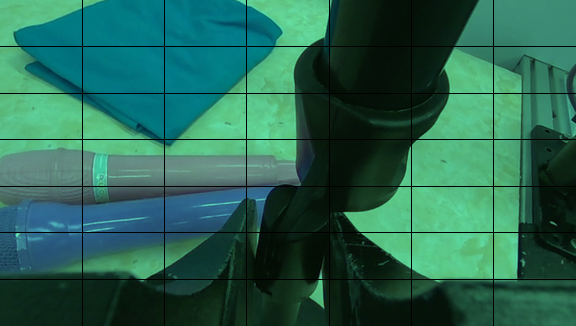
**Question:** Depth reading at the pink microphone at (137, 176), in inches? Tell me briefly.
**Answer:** It's roughly 10.8 inches from the lens.

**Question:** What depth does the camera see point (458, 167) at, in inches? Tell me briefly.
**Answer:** Approximately 15.7 inches.

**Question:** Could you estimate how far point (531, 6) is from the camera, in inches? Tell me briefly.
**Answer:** Around 22.4 inches.

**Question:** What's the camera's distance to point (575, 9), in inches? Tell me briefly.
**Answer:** Around 21.6 inches.

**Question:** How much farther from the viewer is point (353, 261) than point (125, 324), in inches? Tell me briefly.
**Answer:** About 2.1 inches.

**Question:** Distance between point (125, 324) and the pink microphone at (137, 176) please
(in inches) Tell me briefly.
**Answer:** The distance is about 10.2 inches.

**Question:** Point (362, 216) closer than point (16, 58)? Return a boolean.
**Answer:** true

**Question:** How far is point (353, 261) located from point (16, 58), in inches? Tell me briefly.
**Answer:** I'd say 17.5 inches.

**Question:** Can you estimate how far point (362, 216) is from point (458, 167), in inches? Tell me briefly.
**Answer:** Approximately 5.7 inches.

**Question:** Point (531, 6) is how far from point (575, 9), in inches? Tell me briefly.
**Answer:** It's about 2.3 inches.

